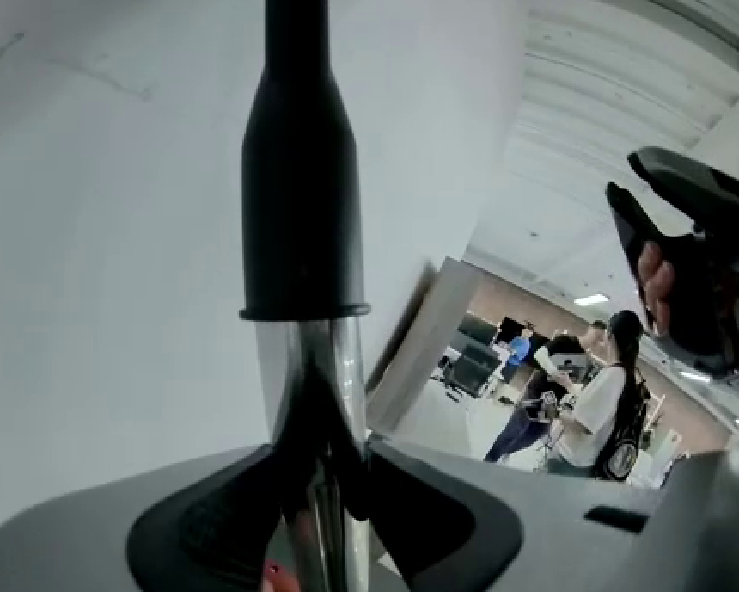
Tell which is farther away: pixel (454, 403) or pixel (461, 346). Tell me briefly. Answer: Pixel (461, 346), by depth.
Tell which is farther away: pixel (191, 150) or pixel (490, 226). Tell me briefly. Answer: Pixel (490, 226), by depth.
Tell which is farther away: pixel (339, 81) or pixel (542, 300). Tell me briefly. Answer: Pixel (542, 300), by depth.
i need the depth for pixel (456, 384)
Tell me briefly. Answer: Looks like 3.29 m.
